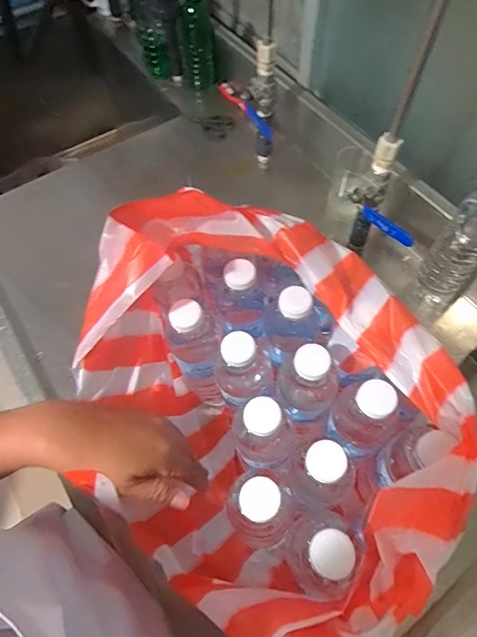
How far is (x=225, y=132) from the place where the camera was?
817 mm

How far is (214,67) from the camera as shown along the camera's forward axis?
0.89 metres

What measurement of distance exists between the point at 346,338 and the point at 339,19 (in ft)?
1.95

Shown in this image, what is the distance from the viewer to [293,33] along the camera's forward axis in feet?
2.71

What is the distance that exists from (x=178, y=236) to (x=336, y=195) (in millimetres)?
381

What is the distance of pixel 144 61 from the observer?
37.07 inches

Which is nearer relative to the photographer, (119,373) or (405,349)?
(405,349)

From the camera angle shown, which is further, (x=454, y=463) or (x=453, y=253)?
(x=453, y=253)

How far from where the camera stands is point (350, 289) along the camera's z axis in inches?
15.49

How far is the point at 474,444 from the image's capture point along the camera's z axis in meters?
0.31

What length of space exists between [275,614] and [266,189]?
708 mm

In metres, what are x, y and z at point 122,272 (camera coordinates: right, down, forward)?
(-0.098, -0.039, 0.355)

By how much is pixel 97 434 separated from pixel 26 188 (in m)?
0.66

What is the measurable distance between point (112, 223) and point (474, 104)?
53.1 cm

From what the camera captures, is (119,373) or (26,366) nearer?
(119,373)

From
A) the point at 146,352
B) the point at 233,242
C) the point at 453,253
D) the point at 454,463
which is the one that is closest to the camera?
the point at 454,463

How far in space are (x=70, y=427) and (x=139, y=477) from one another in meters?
0.07

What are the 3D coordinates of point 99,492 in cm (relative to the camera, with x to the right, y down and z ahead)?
(-10.4, 13.0, 31.8)

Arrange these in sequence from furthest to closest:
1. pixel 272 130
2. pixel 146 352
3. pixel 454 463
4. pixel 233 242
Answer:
1. pixel 272 130
2. pixel 146 352
3. pixel 233 242
4. pixel 454 463

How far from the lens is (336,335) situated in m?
0.40

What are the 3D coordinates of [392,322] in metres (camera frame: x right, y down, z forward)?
(0.136, 0.003, 0.365)

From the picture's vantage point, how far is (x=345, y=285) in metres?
0.39

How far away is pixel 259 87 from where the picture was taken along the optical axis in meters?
0.64
